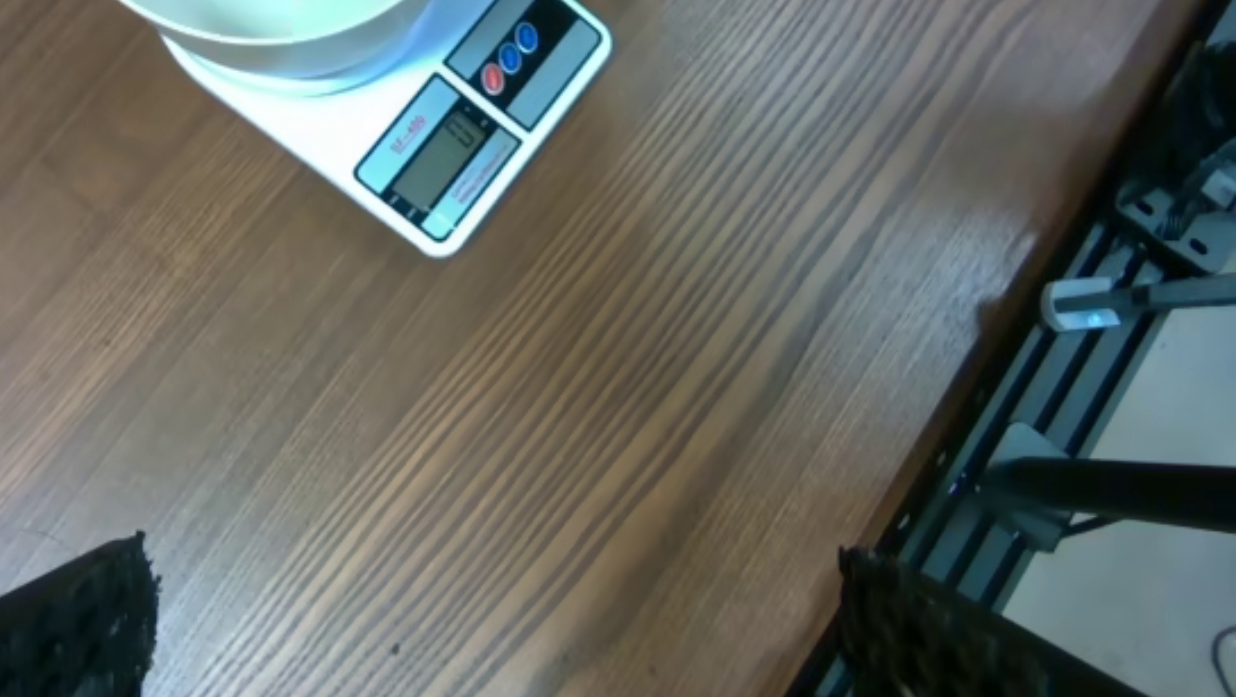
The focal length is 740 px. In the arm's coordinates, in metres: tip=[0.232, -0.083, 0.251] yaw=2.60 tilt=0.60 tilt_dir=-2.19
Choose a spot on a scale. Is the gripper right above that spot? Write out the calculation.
Scale: at (416, 128)
Going straight down, the gripper lands at: (476, 469)
Offset right in the image ~ -0.033 m
Offset up in the image ~ 0.163 m
Image right, in the arm's axes = (cos(yaw), sin(yaw)) = (cos(2.60), sin(2.60)) = (-0.857, 0.516)
Image up, in the arm's axes = (-sin(yaw), cos(yaw)) = (-0.516, -0.857)
Move = offset right * image right + offset up * image up = -0.033 * (-0.857, 0.516) + 0.163 * (-0.516, -0.857) = (-0.056, -0.157) m
Target = tip + move = (0.232, -0.083) + (-0.056, -0.157) = (0.176, -0.240) m
Distance to move = sqrt((-0.056)**2 + (-0.157)**2) = 0.167 m
Lined up (within 0.02 m)? 0.167 >= 0.02, so no
